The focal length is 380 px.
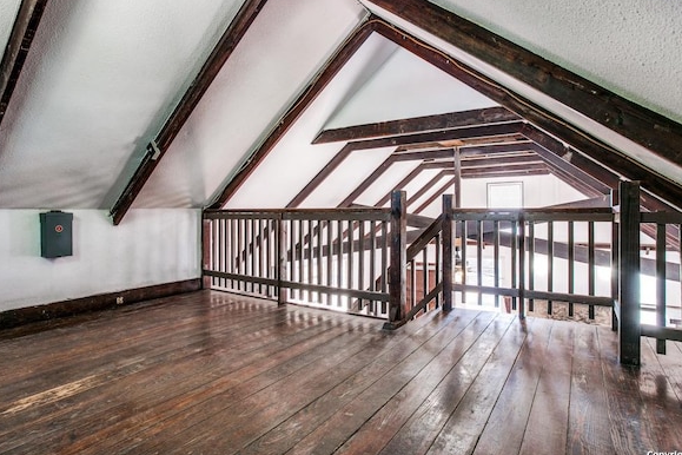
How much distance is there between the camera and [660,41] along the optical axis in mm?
1416

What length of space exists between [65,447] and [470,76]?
12.6ft

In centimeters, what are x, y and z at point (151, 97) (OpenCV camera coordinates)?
(-169, -116, 338)

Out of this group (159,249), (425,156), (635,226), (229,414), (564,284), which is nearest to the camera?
(229,414)

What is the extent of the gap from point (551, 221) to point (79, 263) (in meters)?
4.81

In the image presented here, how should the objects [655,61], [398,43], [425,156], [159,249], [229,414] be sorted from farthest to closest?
1. [425,156]
2. [159,249]
3. [398,43]
4. [229,414]
5. [655,61]

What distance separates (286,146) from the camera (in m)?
5.22

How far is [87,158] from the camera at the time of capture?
359 centimetres

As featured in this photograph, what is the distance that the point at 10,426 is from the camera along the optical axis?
1.88 meters

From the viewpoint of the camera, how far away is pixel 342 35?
4156 millimetres

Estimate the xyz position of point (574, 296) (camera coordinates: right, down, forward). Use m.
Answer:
(2.08, 0.61, 3.39)

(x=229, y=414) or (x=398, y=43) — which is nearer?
(x=229, y=414)

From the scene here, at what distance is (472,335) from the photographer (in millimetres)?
3232

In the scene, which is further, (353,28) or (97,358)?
(353,28)

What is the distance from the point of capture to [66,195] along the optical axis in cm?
385

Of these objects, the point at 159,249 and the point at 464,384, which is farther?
the point at 159,249

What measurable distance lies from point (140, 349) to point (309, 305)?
181 centimetres

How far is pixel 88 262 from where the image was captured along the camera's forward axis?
166 inches

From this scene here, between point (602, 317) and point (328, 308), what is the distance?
378 inches

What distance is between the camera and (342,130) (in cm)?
527

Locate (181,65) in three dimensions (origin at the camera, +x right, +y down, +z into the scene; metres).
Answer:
(-1.39, -1.41, 3.29)

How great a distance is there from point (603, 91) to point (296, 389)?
2.40 metres

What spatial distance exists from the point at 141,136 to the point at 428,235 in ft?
9.90
